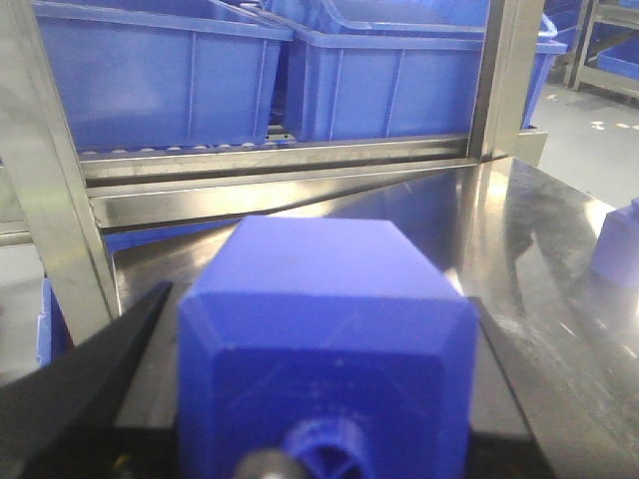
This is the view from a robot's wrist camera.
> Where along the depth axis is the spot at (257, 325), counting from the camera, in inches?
2.7
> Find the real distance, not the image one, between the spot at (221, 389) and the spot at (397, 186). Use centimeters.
67.1
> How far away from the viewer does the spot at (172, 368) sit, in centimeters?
8.8
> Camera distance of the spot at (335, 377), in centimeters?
7.0
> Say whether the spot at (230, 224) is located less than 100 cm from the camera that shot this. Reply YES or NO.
YES
